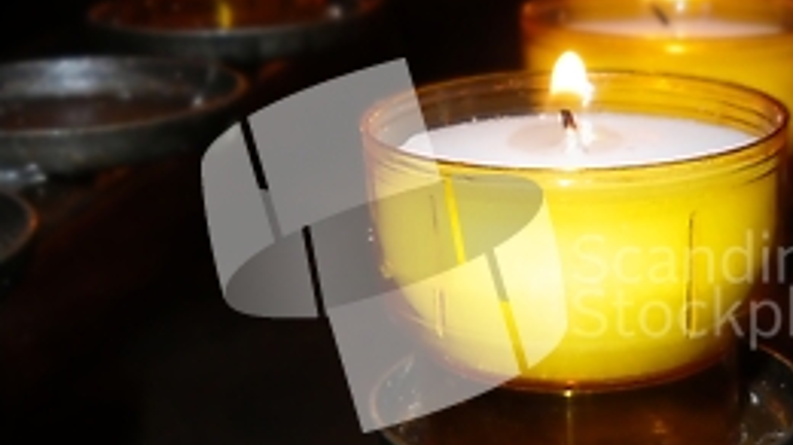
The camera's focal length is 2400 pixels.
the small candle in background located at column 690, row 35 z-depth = 21.0 inches
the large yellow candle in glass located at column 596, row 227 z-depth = 16.0 inches
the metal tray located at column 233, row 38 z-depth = 22.6 inches
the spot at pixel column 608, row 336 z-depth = 16.3 inches
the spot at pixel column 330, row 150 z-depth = 21.1 inches
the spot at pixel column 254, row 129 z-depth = 21.1 inches
